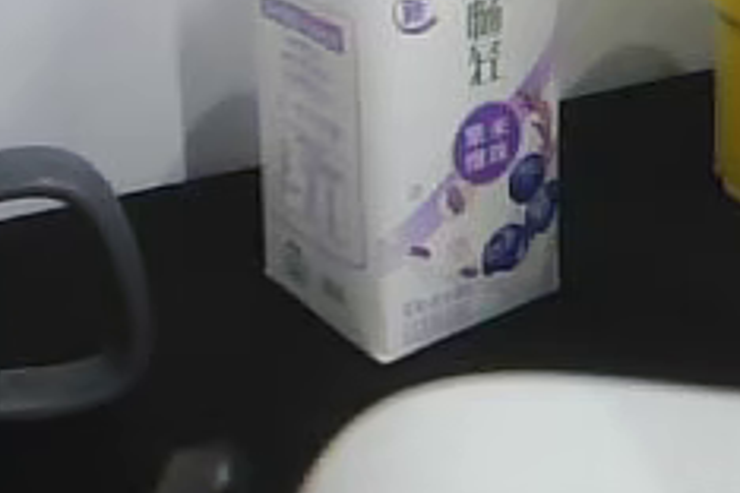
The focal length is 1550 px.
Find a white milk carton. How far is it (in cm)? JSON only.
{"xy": [403, 14], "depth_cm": 32.1}
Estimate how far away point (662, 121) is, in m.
0.456
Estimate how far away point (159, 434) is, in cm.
32.7
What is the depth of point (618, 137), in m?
0.448
